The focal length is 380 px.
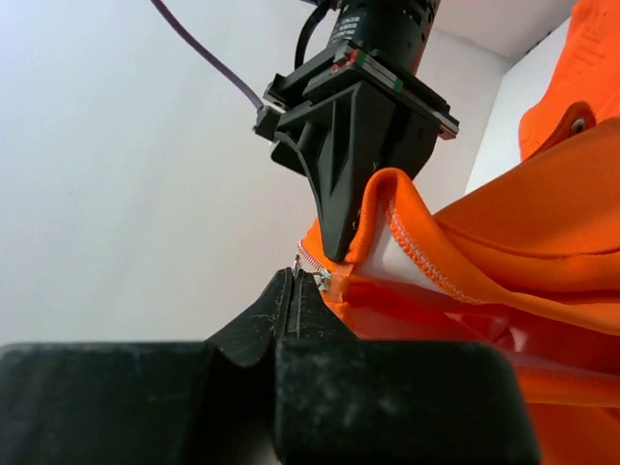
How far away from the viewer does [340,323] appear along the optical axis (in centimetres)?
9.3

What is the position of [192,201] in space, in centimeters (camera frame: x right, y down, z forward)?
(-22.7, -5.8, 70.8)

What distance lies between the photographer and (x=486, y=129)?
2.547 feet

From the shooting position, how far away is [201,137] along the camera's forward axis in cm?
71.8

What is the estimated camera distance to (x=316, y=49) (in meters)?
0.758

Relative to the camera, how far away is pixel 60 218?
0.680 meters

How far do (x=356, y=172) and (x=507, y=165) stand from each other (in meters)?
0.553

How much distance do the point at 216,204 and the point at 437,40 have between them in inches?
22.29

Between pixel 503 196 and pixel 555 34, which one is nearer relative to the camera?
pixel 503 196

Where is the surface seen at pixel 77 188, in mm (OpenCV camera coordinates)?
(-432, -82, 687)

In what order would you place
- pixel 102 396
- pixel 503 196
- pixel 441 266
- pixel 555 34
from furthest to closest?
pixel 555 34 > pixel 503 196 > pixel 441 266 > pixel 102 396

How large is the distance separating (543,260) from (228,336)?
13.2 cm

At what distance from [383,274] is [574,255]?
0.077 meters

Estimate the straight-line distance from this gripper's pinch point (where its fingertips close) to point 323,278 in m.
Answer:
0.026

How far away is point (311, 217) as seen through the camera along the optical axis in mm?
730

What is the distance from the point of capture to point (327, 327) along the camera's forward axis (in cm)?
8.9

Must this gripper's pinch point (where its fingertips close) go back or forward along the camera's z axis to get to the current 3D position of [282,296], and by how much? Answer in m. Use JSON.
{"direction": "back", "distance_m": 0.036}

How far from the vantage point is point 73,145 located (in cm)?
69.1

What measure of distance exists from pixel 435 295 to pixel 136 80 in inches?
29.07

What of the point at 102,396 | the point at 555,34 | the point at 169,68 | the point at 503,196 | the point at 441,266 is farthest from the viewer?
the point at 169,68

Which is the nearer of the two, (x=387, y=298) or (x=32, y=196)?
(x=387, y=298)

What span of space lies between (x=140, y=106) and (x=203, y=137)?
0.428ft

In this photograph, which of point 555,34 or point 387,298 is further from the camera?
point 555,34

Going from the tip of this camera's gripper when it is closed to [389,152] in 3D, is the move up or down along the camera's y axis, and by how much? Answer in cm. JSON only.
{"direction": "up", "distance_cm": 5.7}

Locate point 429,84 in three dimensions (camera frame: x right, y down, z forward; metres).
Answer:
(0.238, -0.305, 0.776)

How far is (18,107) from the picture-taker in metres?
0.684

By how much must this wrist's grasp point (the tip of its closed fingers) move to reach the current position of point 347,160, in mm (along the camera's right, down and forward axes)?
(23, -53, 33)
